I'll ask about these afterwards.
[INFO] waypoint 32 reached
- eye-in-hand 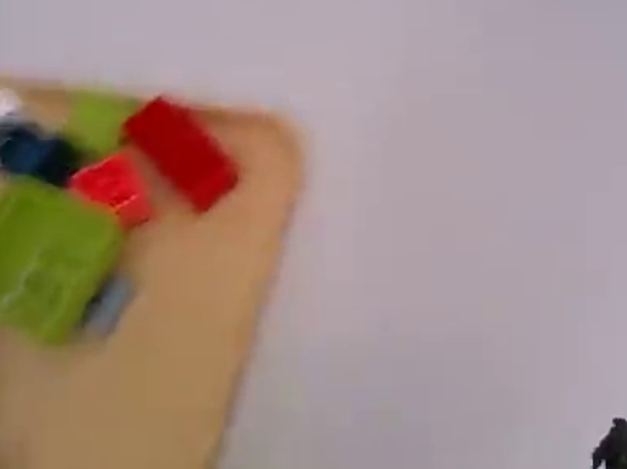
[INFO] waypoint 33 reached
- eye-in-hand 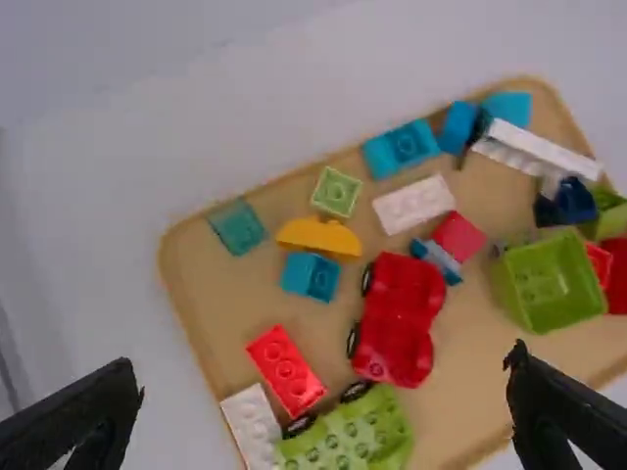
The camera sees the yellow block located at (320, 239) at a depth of 0.29 metres.
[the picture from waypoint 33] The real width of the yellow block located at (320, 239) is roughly 0.02 metres.
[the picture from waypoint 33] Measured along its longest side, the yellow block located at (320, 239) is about 0.06 metres.
